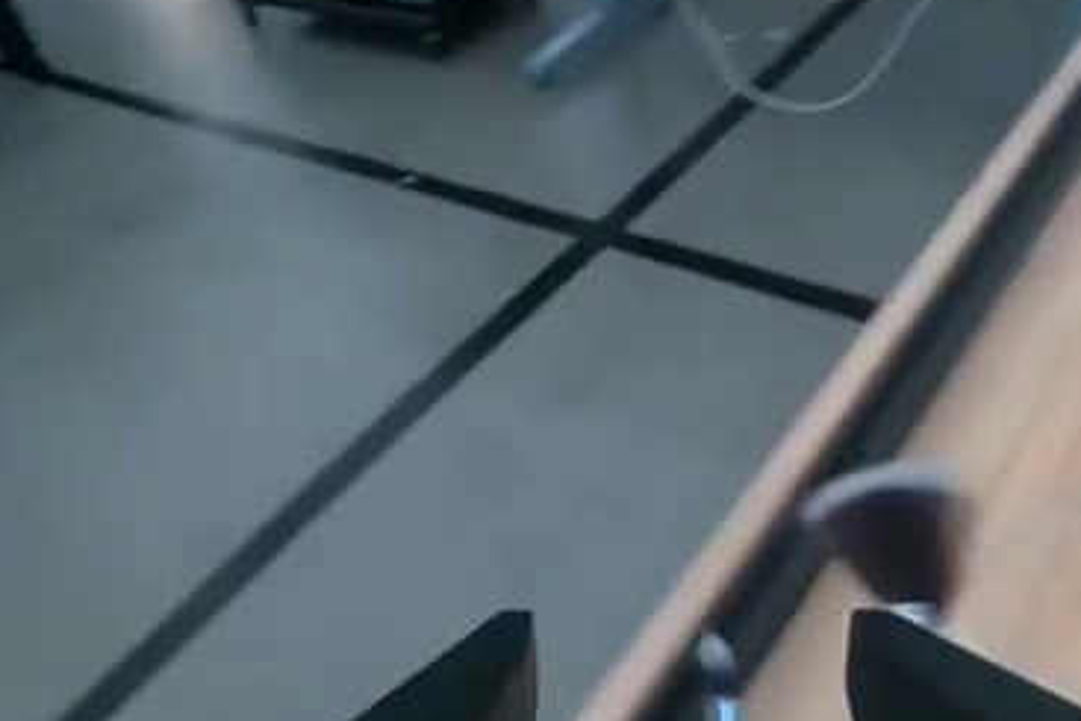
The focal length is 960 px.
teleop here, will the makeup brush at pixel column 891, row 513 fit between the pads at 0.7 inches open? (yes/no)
no
